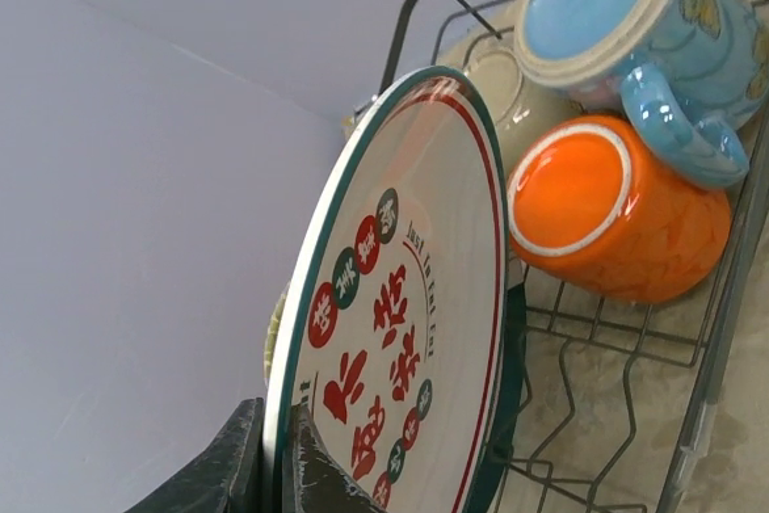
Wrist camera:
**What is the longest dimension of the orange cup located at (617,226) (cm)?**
Around 11.8 cm long.

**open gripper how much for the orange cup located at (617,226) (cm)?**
Close to 7.2 cm.

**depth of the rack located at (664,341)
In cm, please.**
It's 34.5 cm away.

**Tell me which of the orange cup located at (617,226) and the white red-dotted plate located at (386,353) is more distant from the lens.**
It would be the orange cup.

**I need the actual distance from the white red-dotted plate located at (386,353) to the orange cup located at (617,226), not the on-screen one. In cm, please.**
Estimated: 16.1 cm.

